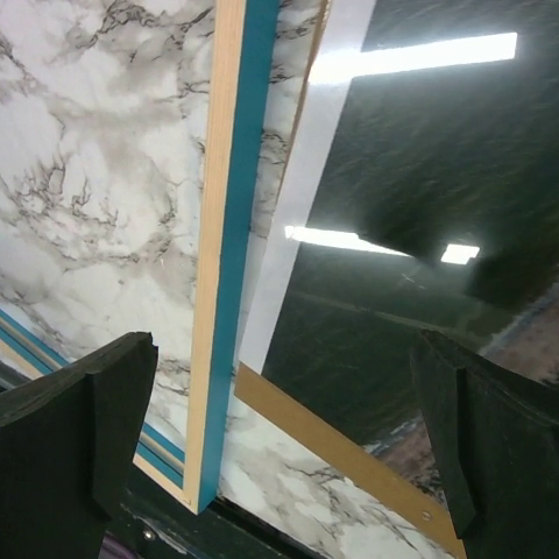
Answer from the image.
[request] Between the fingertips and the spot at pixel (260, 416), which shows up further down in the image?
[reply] the spot at pixel (260, 416)
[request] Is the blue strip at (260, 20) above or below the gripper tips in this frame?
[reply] above
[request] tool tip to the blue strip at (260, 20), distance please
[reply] 124 mm
